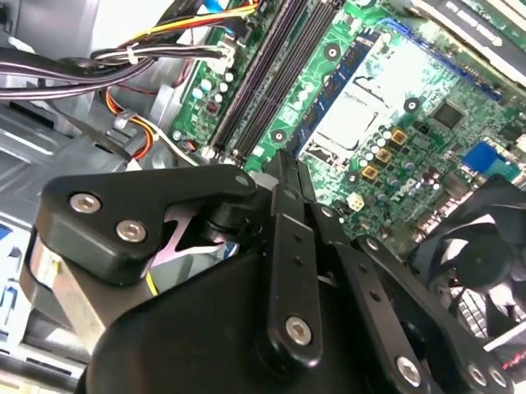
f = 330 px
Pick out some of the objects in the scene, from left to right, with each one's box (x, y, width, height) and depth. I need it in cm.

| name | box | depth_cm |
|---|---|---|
| green motherboard | [172, 0, 354, 254] | 25.8 |
| black cooling fan | [409, 176, 117, 161] | 20.7 |

